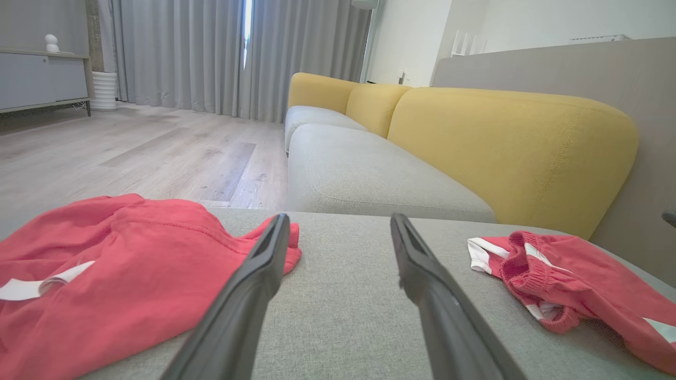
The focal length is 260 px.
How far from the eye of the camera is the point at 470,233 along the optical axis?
0.447m

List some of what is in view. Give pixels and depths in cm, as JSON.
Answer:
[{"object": "yellow backrest", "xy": [501, 148], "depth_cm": 79.3}]

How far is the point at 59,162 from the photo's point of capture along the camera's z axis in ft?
4.081

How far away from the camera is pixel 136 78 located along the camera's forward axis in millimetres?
2902

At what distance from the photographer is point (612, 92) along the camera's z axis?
76.3 cm

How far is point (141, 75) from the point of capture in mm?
2899

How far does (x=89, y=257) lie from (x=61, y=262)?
30mm

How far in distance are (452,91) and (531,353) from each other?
1.184 metres

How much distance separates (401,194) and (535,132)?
0.416 metres

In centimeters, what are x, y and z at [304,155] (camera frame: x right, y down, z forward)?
(-11.8, -16.5, 92.1)

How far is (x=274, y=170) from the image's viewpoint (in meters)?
1.686

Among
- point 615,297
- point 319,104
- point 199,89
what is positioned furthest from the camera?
point 199,89

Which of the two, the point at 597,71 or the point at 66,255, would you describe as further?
the point at 597,71

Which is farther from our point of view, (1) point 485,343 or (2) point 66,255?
(2) point 66,255

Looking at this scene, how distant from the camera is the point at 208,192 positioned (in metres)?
1.236

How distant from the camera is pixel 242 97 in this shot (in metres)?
3.242

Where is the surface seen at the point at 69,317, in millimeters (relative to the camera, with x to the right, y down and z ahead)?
(-170, 73, 154)

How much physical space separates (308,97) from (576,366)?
2.726m
